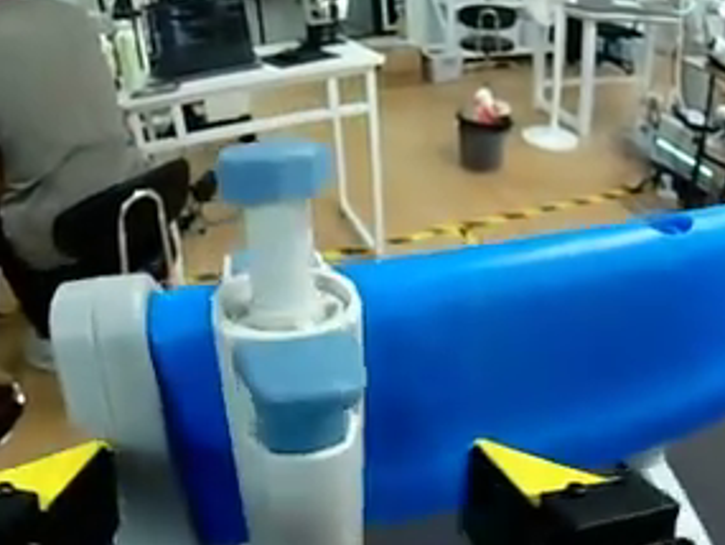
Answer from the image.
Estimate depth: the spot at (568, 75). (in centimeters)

Approximately 356.4 cm.

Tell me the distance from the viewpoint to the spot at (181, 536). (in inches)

Approximately 4.9 in.

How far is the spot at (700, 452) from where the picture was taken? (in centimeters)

Approximately 36.1 cm.

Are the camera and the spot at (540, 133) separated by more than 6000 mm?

No.

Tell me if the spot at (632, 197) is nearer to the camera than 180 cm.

No.

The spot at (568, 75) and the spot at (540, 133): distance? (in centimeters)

Approximately 107.2 cm.

